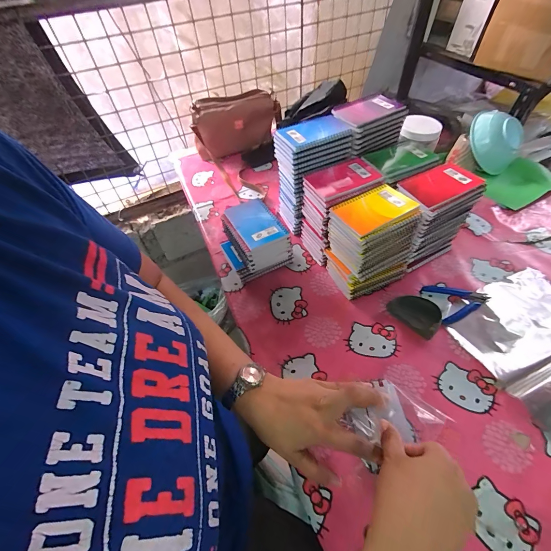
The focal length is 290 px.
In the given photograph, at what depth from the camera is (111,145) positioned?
36.05 inches

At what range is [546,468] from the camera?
40.5cm

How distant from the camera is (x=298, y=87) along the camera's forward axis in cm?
101.4

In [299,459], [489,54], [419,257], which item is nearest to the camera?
[299,459]

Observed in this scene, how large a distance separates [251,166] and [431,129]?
0.496 m

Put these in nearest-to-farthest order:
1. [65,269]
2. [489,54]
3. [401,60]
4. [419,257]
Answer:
[65,269], [419,257], [489,54], [401,60]

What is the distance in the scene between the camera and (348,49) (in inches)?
39.59

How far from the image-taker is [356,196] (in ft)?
1.719

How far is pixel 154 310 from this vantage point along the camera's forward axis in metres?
0.264

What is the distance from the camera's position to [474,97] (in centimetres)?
126.3

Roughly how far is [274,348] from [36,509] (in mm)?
411

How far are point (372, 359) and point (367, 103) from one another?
20.90 inches

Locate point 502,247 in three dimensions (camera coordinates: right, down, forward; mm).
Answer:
(503, -63, 650)

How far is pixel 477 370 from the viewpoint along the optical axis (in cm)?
49.0

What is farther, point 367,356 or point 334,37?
point 334,37

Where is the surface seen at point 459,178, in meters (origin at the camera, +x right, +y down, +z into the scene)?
(0.341, -0.180, 0.542)

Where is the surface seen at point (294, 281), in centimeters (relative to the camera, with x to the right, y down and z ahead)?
(4.1, 1.3, 62.5)

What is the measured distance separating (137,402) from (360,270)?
0.423 m

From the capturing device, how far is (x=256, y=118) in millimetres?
885

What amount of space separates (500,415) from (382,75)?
1336 millimetres

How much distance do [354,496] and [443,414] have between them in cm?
18.6

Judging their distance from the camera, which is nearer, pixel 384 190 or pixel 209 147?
pixel 384 190

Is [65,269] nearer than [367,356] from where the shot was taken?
Yes
